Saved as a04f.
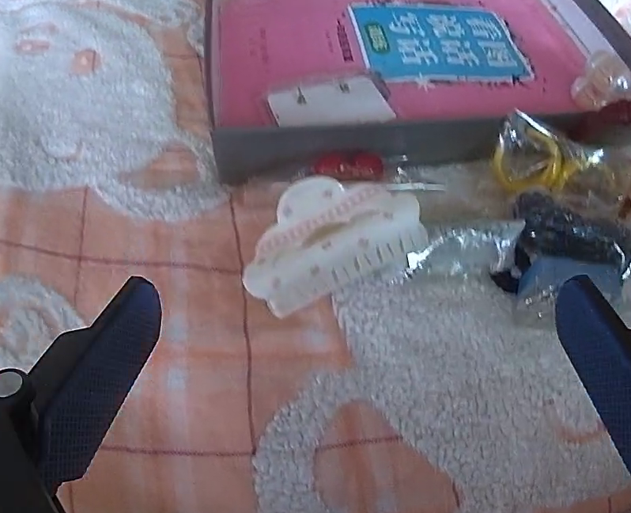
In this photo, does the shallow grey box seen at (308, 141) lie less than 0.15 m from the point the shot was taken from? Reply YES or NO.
NO
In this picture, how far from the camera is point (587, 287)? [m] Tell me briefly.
Around 0.10 m.
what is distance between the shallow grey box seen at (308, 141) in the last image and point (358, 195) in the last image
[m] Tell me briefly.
Estimated: 0.04 m.
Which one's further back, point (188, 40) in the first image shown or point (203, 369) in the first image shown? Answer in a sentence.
Point (188, 40) in the first image shown is further.
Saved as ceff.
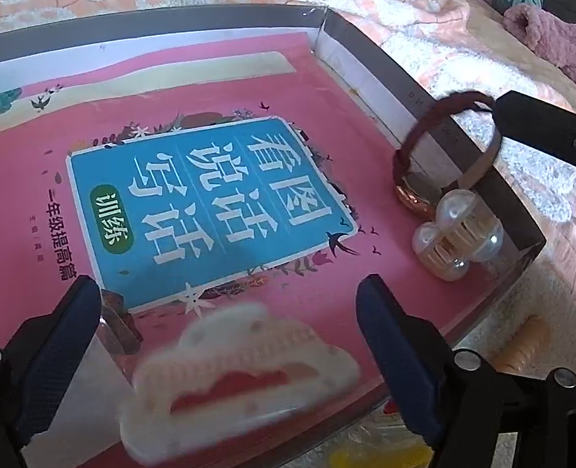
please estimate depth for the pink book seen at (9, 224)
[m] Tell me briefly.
0.13 m.
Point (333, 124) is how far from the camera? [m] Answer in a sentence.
It's roughly 0.23 m from the lens.
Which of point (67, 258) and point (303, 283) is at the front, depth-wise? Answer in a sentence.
It looks like point (67, 258) is nearer.
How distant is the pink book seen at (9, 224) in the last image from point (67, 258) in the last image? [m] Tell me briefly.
Around 0.03 m, point to point.
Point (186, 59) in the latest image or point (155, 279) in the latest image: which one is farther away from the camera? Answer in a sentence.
Point (186, 59) in the latest image is deeper.
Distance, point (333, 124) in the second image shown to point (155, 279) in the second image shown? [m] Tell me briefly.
approx 0.15 m
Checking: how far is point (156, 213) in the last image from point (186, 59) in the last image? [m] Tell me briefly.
Around 0.12 m, point to point.
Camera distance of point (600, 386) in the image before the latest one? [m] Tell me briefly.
Somewhere near 0.09 m.
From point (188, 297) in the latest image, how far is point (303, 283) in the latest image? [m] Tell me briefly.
Around 0.05 m, point to point.
